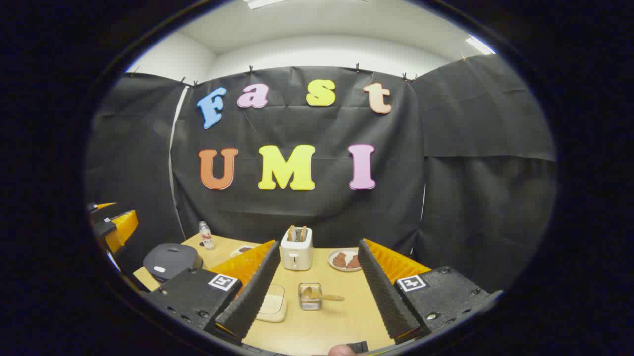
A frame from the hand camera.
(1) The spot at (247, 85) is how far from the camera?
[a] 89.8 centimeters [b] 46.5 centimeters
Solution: a
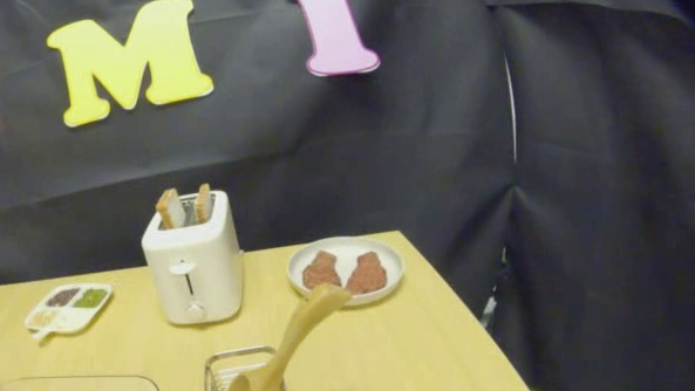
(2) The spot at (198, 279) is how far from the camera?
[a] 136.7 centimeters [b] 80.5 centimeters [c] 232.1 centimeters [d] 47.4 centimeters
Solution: d
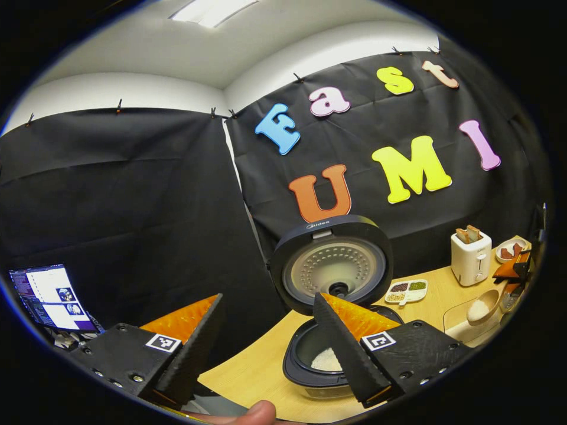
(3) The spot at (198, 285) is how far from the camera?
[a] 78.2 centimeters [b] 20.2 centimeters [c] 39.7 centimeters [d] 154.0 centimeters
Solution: a
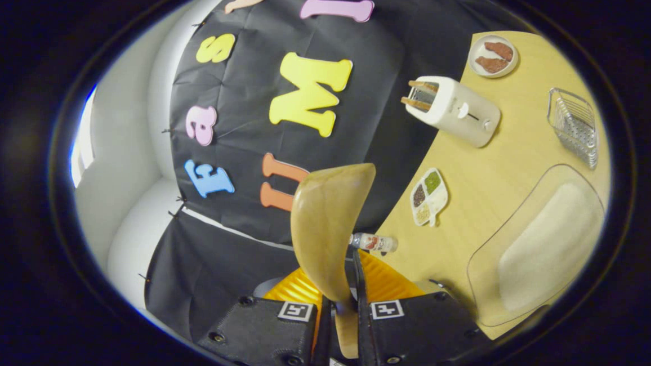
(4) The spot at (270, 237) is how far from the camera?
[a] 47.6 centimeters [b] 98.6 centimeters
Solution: b
